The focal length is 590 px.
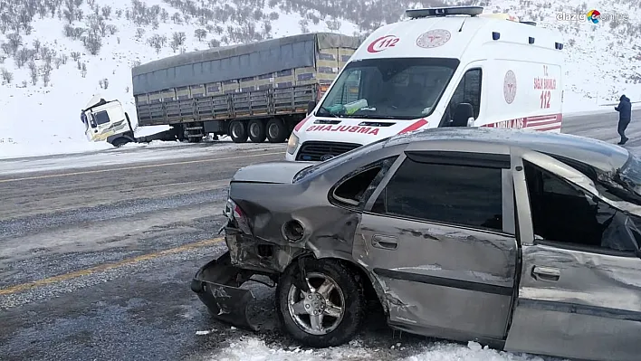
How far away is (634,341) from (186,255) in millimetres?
4234

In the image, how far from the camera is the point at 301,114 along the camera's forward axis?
809 inches

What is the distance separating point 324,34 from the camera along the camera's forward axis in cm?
2012

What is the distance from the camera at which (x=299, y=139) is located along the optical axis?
6.97 metres

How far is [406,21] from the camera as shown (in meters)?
8.59

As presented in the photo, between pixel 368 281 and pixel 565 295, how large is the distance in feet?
3.93

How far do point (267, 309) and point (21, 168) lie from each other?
12.1 meters

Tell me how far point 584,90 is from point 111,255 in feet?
166

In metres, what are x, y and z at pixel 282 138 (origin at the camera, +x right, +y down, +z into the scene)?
(-1.35, -1.50, 21.09)

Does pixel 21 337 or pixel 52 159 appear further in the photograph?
pixel 52 159

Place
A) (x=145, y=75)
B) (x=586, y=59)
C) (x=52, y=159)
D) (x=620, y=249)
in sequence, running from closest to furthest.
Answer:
(x=620, y=249) < (x=52, y=159) < (x=145, y=75) < (x=586, y=59)

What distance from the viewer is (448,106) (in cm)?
701

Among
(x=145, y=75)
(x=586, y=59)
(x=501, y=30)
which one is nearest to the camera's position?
(x=501, y=30)

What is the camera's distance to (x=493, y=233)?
11.2 ft

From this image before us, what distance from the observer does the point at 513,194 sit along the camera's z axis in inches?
135

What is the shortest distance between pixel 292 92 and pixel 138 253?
48.0 feet

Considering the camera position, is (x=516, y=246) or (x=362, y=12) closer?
(x=516, y=246)

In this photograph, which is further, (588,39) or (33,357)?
(588,39)

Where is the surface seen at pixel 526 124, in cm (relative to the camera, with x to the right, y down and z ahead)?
(330, -90, 938)

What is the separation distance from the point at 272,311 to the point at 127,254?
7.57ft

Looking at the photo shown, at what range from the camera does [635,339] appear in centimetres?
310

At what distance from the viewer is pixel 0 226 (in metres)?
7.61

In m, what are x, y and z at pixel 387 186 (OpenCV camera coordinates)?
(0.43, 0.04, 3.76)
